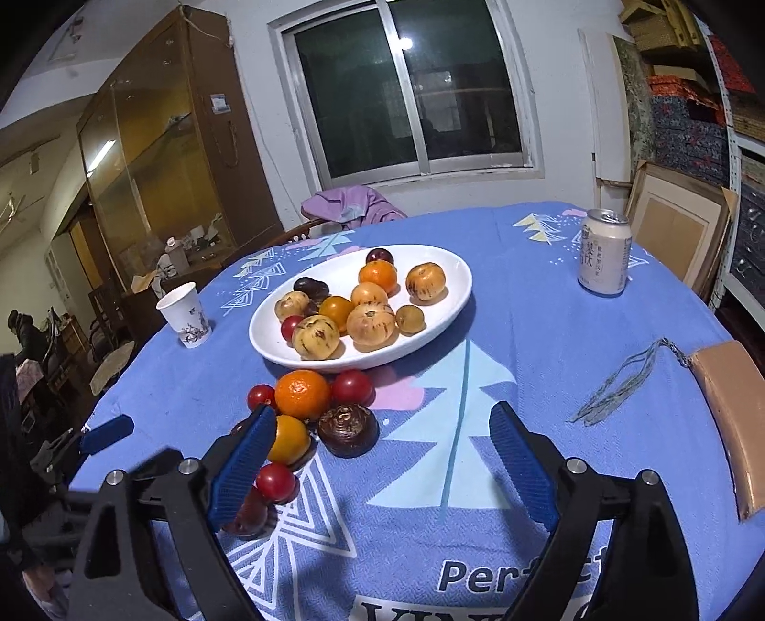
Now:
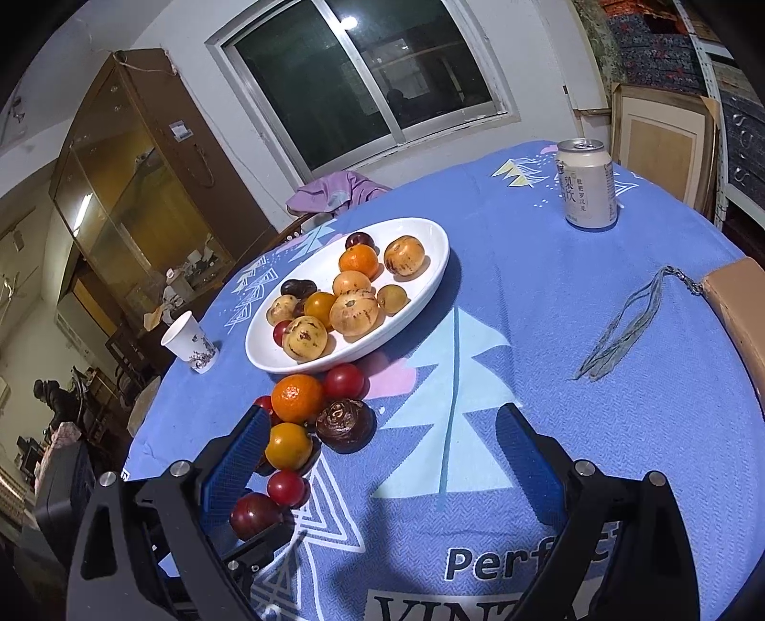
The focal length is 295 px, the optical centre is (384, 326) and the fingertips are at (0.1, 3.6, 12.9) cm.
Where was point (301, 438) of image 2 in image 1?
[302, 434]
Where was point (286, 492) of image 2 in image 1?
[276, 486]
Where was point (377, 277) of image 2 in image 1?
[393, 295]
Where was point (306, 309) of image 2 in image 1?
[322, 309]
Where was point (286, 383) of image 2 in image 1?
[295, 376]
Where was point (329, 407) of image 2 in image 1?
[336, 408]
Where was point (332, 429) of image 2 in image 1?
[336, 430]
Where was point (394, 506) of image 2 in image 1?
[390, 515]
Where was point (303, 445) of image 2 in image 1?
[302, 442]
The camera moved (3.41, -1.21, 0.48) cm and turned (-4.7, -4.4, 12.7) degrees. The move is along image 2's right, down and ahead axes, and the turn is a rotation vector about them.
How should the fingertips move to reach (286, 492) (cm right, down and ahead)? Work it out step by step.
Match in image 1: (276, 486)
Lens distortion: too large to triangulate
Depth by eye ≈ 17.2 cm
Right of the camera ≈ -6.8 cm
Down from the camera ≈ 11.5 cm
Offset = (right, down, depth) − fingertips = (-6.8, 11.5, 17.2) − (0.1, 3.6, 12.9) = (-6.9, 7.9, 4.3) cm
Would the fingertips close on that exact spot? no
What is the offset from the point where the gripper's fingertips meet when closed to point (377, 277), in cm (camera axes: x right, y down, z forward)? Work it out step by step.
Match in image 1: (393, 295)
Lens distortion: small
Without the rotation = (393, 295) rotated by (4.7, 4.4, -12.7) degrees = (406, 266)
Disparity in x = 406 − 377 = 29 px
Pixels from centre = 406 − 384 = 22 px
Depth = (focal length × move right − pixels from centre × move ahead) / disparity = (295 × 3.41 − 22 × 0.48) / 29 = (1005.95 − 10.56) / 29 = 995.39 / 29 = 34.3 cm
Right of the camera = (x − centre x) × depth / focal length = (377 − 384) × 34.3 / 295 = -0.8 cm
Down from the camera = (y − centre y) × depth / focal length = (277 − 326) × 34.3 / 295 = -5.7 cm
Offset = (right, down, depth) − fingertips = (-0.8, -5.7, 34.3) − (0.1, 3.6, 12.9) = (-0.9, -9.3, 21.4) cm
Would the fingertips close on that exact spot? no
